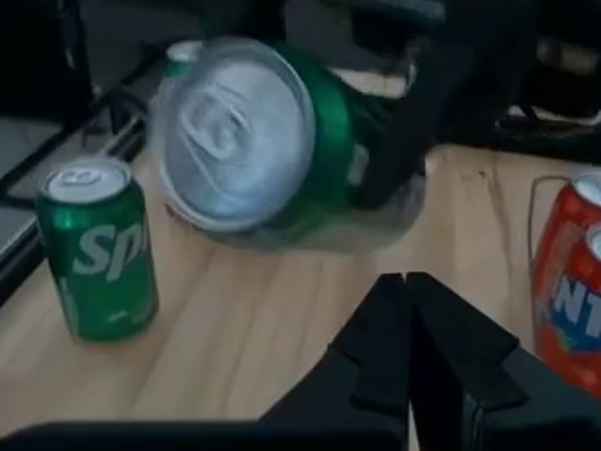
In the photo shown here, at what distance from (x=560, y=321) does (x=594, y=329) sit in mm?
24

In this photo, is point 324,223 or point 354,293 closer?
point 324,223

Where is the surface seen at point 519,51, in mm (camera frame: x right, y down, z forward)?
(70, -56, 173)

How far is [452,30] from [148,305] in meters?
0.304

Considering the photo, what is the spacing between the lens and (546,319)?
36.3 centimetres

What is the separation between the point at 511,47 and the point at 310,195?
8.1 cm

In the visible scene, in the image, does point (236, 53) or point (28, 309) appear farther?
point (28, 309)

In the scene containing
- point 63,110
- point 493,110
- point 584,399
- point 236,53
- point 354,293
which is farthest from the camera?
point 63,110

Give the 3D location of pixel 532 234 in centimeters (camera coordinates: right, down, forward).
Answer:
(22.7, 0.9, 53.6)

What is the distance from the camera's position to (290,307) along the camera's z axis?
0.449 m

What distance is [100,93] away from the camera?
272.0cm

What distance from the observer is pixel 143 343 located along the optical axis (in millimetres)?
414

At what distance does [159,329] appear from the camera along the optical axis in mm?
425

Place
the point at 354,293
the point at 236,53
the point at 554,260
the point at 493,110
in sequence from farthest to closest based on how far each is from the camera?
the point at 354,293, the point at 554,260, the point at 493,110, the point at 236,53

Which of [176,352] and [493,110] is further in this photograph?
[176,352]

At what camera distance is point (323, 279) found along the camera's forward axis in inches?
18.66

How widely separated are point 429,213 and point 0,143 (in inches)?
88.04

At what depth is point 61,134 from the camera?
7.894ft

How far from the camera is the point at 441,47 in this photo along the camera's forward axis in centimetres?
17.4

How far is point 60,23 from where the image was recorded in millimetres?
2287

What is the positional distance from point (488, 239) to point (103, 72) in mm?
2746

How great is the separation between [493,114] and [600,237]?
17.0cm

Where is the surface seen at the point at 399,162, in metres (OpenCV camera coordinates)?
(0.031, -0.019, 0.171)
